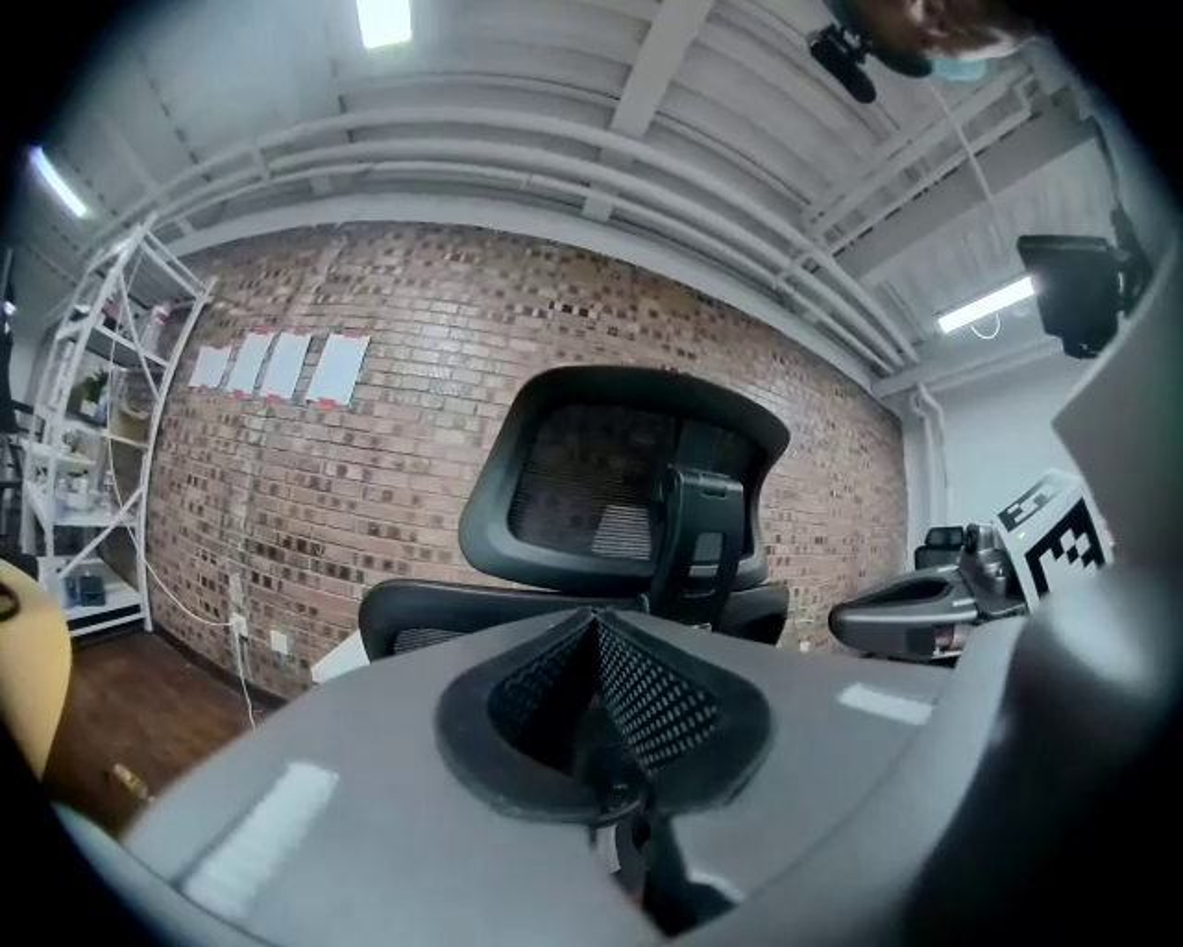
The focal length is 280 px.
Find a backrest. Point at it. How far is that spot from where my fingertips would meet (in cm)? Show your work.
Where the fingertips would meet: pixel (610, 599), depth ~ 11.0 cm
Backrest: pixel (564, 511), depth ~ 22.6 cm
Ahead = object depth - fingertip depth = 22.6 - 11.0 = 11.6 cm
Right of the fingertips ~ -3.0 cm
Down from the fingertips ~ -2.1 cm
Distance = sqrt(ahead**2 + right**2 + down**2) = sqrt(11.6**2 + (-3.0)**2 + (-2.1)**2) = 12.2 cm
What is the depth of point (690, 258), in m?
1.34
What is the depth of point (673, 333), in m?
1.24
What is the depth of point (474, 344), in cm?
97.8
